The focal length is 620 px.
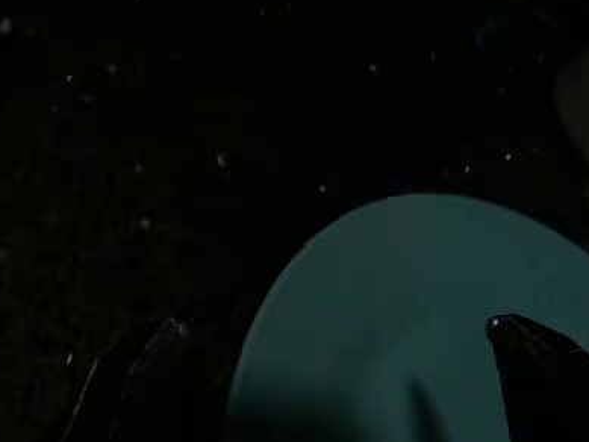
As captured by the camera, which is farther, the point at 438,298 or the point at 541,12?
the point at 541,12

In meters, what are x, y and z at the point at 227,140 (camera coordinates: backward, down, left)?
(-0.208, -0.027, 0.022)

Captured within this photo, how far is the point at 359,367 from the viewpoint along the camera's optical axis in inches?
6.37

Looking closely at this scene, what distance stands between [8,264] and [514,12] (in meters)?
0.316

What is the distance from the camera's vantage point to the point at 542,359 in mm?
90

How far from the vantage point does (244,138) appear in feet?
0.696

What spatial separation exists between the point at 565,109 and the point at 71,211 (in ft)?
0.872

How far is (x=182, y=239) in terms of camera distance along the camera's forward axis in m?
0.179

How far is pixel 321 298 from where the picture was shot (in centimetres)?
16.0

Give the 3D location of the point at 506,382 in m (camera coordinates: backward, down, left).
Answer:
(-0.102, 0.027, -0.036)

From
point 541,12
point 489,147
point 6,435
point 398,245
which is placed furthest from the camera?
point 541,12

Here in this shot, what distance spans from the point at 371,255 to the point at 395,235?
12 millimetres

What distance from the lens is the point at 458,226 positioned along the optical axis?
0.656 feet

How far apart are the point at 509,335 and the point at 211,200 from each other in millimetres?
112

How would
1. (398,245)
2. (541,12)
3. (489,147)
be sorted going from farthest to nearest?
(541,12) → (489,147) → (398,245)

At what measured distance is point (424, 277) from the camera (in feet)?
0.615

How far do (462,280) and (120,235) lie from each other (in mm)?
107

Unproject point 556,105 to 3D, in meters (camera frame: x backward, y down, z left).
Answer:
(-0.329, -0.061, -0.138)

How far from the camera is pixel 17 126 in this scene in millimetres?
175

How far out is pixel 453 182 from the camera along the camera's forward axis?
0.254 m

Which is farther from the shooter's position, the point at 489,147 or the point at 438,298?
the point at 489,147

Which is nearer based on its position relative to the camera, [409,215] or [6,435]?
[6,435]

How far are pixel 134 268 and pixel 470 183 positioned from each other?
151 mm
